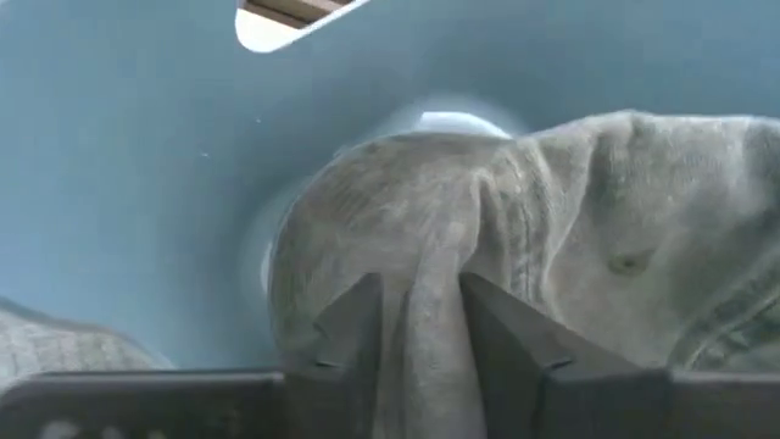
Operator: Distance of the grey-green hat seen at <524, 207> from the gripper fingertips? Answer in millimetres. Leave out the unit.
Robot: 35
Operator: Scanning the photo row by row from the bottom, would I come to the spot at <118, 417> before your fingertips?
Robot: yes
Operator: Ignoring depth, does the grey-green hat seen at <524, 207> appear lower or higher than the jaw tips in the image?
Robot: higher
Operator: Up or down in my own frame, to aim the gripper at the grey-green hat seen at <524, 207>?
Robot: up
